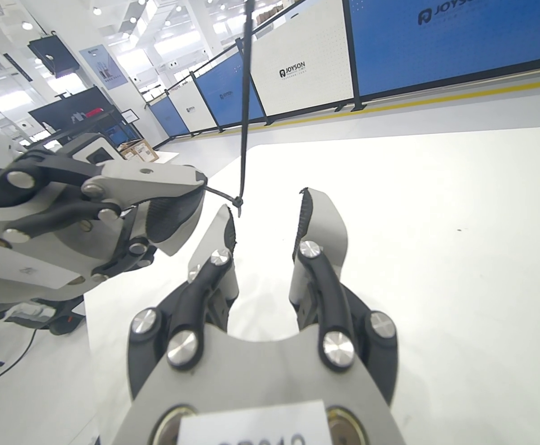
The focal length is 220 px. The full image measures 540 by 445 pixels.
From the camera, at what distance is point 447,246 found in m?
0.209

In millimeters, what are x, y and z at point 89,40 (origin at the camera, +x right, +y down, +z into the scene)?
(-3325, -3367, 3439)

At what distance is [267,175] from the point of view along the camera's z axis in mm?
470

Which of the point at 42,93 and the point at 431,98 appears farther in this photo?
the point at 42,93

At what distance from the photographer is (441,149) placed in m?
0.313

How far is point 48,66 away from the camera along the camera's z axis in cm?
339.3

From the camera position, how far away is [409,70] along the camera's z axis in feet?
5.626

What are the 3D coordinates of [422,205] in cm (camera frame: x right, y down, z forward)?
(19.3, -2.2, 25.3)

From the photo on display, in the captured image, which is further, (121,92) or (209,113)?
(121,92)

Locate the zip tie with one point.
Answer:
(245,95)

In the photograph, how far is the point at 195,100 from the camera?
3.378m

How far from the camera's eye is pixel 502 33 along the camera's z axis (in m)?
1.291

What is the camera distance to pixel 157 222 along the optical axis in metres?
0.136

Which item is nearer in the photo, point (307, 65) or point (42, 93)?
point (307, 65)

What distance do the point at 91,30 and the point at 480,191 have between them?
5.901 meters

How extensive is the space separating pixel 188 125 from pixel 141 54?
2.213 metres

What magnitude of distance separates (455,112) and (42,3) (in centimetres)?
613.0

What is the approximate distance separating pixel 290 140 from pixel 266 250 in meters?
2.161
